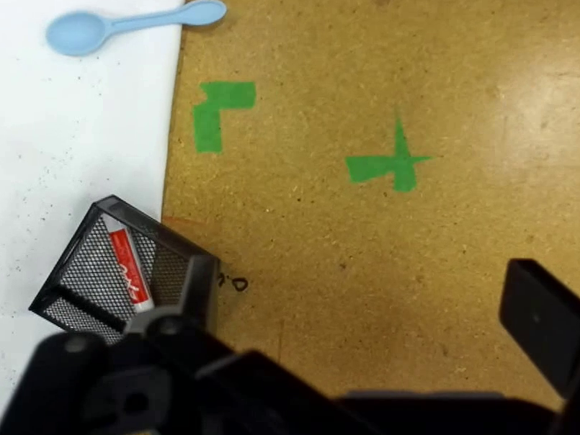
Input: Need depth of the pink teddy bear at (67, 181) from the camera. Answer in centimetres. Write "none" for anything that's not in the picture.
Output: none
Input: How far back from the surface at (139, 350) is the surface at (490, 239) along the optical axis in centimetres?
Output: 36.8 cm
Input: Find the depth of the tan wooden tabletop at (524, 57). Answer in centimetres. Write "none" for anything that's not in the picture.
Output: 45.6 cm
